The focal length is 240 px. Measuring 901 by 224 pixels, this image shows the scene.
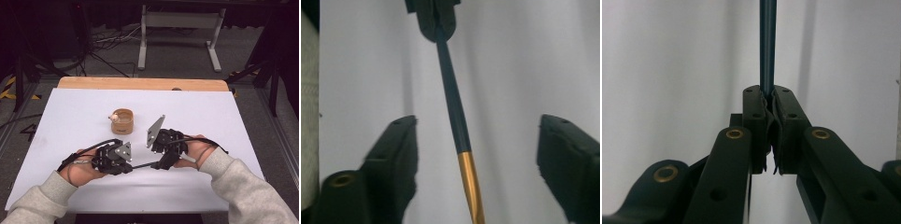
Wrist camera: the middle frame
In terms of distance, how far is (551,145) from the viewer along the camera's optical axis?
0.282 ft

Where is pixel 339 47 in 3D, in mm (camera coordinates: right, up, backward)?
(-96, 56, -214)

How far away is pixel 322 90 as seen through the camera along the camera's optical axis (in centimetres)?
20.9

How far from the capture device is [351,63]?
0.212 metres

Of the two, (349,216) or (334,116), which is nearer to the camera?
(349,216)

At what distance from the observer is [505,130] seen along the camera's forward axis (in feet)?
0.667

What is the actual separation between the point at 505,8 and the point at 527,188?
157 millimetres

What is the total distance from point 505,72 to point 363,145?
13.5 cm

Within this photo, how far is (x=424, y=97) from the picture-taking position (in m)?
0.207

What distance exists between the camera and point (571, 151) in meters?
0.073

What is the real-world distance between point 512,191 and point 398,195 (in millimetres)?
147

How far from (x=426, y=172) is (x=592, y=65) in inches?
6.73

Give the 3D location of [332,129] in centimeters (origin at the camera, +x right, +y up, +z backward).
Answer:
(-9.8, -1.5, -20.5)

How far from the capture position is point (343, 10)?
21.7cm

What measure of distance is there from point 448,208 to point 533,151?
0.084 metres

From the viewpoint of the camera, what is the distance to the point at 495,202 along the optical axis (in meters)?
0.196

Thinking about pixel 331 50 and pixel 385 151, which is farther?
pixel 331 50

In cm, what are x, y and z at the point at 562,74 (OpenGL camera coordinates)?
(9.7, 3.2, -20.9)

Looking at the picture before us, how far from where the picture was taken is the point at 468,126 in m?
0.204

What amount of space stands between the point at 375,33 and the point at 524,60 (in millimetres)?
131

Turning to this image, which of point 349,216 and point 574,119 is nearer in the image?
point 349,216
